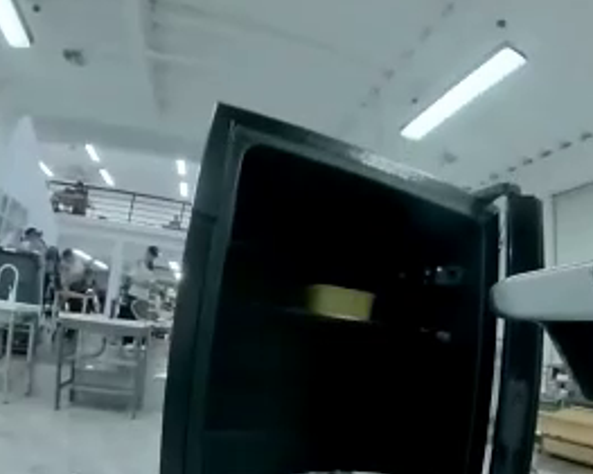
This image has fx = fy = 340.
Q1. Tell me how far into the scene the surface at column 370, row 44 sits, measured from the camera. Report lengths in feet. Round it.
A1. Approx. 8 ft.

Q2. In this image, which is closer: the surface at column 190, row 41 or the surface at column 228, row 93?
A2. The surface at column 190, row 41.

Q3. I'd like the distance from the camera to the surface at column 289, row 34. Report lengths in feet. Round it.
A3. Approx. 8 ft.

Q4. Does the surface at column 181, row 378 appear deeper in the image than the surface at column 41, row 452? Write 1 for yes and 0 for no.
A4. 0

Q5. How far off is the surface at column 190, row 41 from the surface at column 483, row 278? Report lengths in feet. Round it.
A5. Approx. 10 ft.

